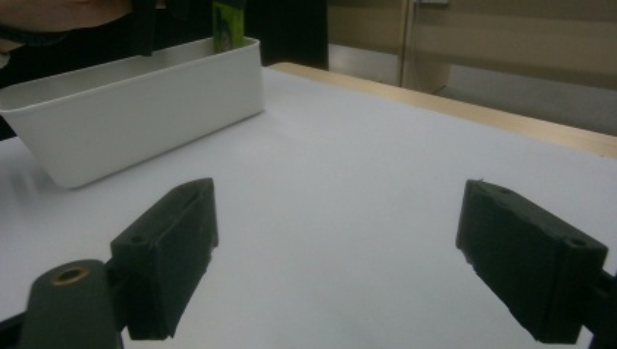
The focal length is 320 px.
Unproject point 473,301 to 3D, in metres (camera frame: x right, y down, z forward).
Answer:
(0.106, 0.081, 0.200)

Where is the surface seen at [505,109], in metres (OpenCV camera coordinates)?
(1.196, -0.391, 1.901)

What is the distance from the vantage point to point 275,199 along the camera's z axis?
29.6 centimetres

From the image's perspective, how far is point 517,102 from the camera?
1.969m

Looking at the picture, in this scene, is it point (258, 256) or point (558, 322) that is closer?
point (558, 322)

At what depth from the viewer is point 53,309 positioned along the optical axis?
5.0 centimetres

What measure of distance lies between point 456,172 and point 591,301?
0.261 m

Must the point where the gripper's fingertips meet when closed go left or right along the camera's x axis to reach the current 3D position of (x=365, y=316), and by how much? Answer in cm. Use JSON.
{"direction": "right", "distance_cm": 2.8}

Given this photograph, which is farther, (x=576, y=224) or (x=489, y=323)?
(x=576, y=224)

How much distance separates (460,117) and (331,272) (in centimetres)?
32.5

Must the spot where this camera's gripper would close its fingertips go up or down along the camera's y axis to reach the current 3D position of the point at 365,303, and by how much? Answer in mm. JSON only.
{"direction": "down", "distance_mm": 77}

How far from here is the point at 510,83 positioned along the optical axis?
2.197 metres

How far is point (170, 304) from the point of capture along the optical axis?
2.68 inches

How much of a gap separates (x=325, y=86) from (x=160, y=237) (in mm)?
488

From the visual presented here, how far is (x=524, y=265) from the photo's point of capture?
74mm

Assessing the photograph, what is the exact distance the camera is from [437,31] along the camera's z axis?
1577mm

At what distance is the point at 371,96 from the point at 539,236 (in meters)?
0.429

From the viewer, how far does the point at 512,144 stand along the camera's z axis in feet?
1.117

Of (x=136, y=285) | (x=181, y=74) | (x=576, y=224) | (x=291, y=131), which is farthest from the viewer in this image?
(x=291, y=131)

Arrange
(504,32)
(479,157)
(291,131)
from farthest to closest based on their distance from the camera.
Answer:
(504,32)
(291,131)
(479,157)

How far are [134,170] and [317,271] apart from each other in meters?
0.251

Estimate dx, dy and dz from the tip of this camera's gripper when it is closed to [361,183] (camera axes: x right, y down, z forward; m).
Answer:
(0.043, 0.003, 0.194)

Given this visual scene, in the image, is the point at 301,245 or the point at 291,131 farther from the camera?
the point at 291,131

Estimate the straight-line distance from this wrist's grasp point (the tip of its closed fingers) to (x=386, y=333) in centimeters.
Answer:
12.3

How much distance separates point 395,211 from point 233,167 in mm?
177

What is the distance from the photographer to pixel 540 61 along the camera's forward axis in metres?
1.348

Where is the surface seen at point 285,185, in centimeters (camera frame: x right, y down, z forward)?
(-2.2, 1.1, 31.4)
